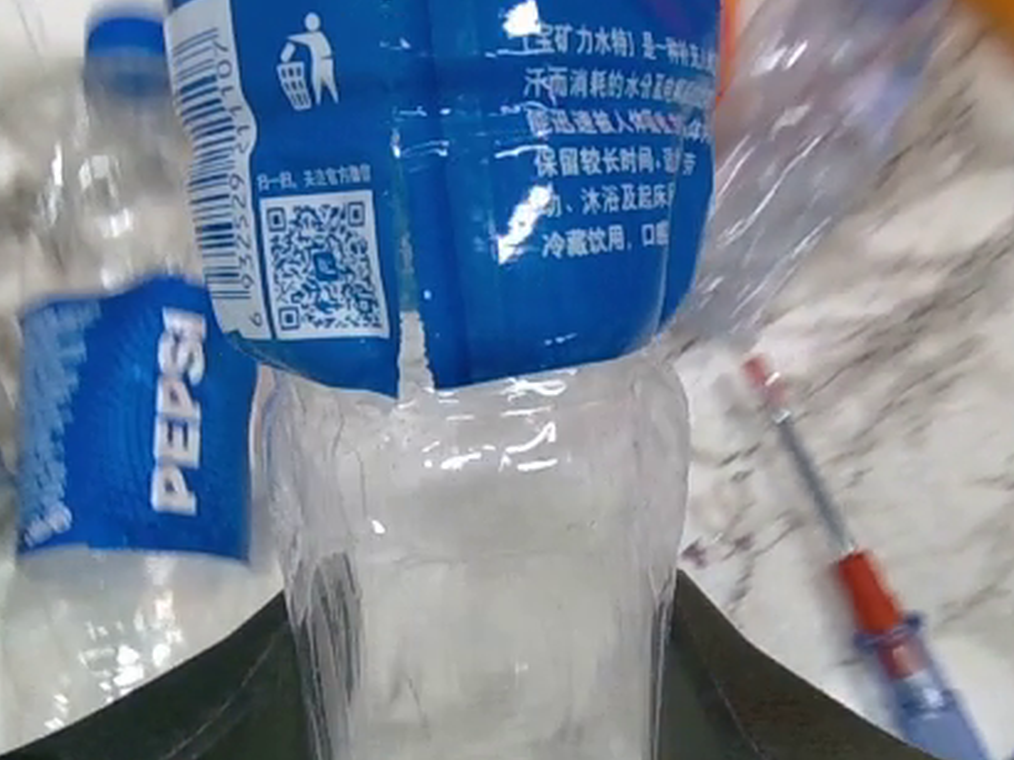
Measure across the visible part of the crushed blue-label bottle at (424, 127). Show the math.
True span: about 5.2 cm
Edges: (188, 127), (709, 127)
Apparent span = 709 - 188 = 521 px
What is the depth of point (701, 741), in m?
0.093
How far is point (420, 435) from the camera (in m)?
0.094
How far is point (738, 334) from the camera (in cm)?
33.5
